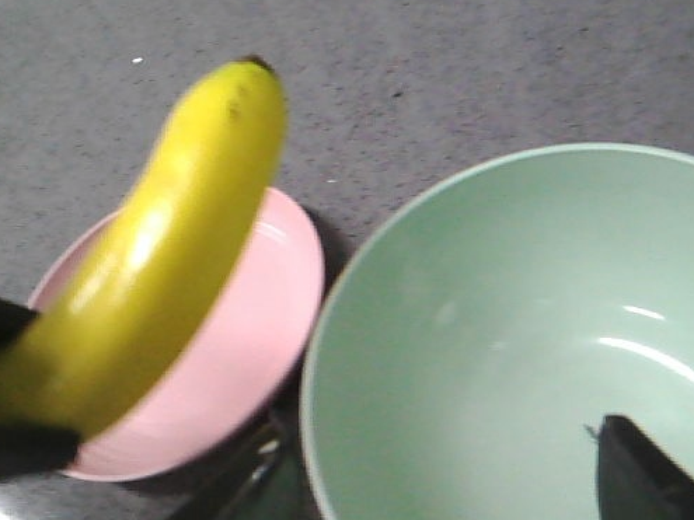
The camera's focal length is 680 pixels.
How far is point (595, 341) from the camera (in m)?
0.324
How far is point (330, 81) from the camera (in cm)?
52.1
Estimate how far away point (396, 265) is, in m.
0.299
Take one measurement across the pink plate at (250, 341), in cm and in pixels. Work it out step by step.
Real size ≈ 15.8 cm
Edges: (135, 478), (315, 231)
Size in the image = sqrt((315 - 135)^2 + (478 - 231)^2) = 306 px
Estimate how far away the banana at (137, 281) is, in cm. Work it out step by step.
Real size ≈ 11.6 cm
Edges: (32, 423), (282, 89)
Size in the image = sqrt((282 - 32)^2 + (423 - 89)^2) = 417 px
Depth = focal length * real size / size in the image = 680 * 11.6 / 417 = 18.9 cm
